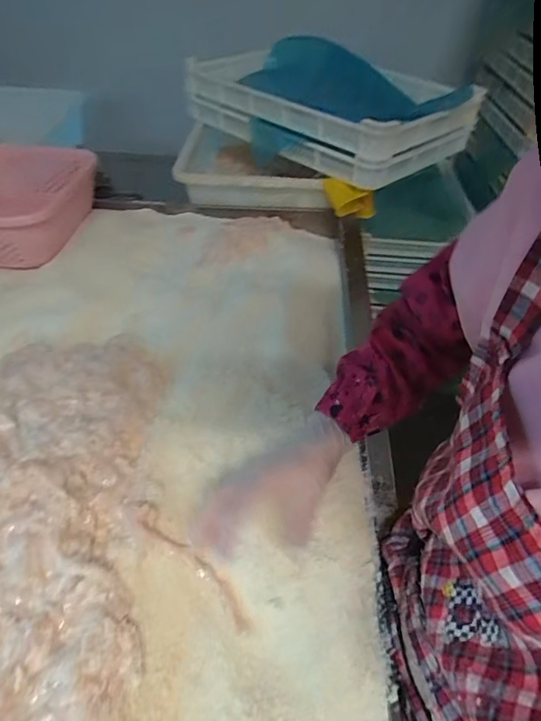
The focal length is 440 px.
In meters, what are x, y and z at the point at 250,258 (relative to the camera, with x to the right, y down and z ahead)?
(-0.035, -0.179, 0.776)

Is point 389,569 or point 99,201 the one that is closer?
point 389,569

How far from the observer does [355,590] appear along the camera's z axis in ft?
1.333

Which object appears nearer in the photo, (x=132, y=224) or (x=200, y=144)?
(x=132, y=224)

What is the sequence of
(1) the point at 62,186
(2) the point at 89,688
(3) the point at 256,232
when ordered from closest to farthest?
1. (2) the point at 89,688
2. (3) the point at 256,232
3. (1) the point at 62,186

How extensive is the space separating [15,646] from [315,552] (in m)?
0.259

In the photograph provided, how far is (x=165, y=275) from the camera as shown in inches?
29.17

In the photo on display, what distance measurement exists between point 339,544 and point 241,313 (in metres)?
0.360

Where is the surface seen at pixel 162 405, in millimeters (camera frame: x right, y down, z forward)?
(-129, 54, 528)

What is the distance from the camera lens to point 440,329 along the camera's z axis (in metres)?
0.411

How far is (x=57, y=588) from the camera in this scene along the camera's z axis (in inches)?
14.73

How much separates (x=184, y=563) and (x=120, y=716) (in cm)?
12.0

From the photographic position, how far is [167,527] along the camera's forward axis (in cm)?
44.1

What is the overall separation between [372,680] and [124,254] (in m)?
0.703

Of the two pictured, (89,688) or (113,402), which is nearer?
(89,688)

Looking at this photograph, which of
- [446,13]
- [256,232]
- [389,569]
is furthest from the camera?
[446,13]

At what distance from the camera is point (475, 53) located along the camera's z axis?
1.354 metres

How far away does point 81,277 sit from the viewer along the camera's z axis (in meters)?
0.708

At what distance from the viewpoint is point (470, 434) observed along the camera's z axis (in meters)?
0.261

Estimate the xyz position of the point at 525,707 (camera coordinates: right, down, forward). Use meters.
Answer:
(0.126, 0.172, 0.219)

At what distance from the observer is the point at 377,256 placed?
125.6cm

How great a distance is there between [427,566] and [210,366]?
0.353 meters

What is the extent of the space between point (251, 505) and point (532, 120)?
4.420 feet
